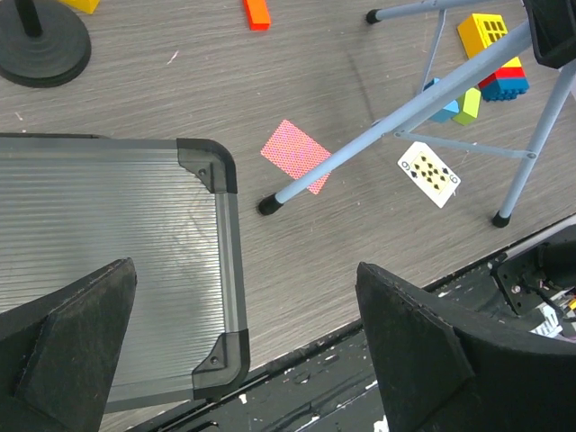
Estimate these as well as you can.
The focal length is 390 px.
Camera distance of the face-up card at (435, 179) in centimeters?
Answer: 54.5
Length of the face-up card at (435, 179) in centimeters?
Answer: 8.9
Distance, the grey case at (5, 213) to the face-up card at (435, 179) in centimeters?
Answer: 51.3
